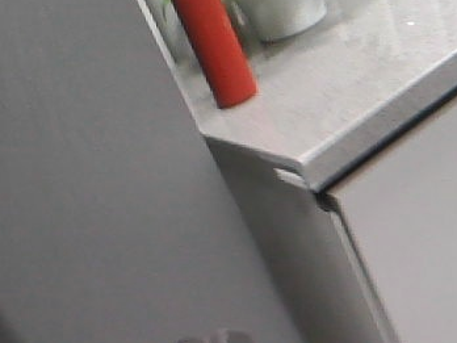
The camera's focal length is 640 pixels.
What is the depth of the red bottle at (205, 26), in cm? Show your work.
Actual span ≈ 6.4 cm
Endpoints: (186, 35), (227, 17)
Span in the image = √((227 − 186)² + (35 − 17)²) = 45 px
Distance = focal length × actual span ÷ span in the image = 640 × 6.4 ÷ 45 = 91.0 cm
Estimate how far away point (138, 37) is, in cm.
60.2
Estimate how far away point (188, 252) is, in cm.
67.6
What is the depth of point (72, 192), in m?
0.573
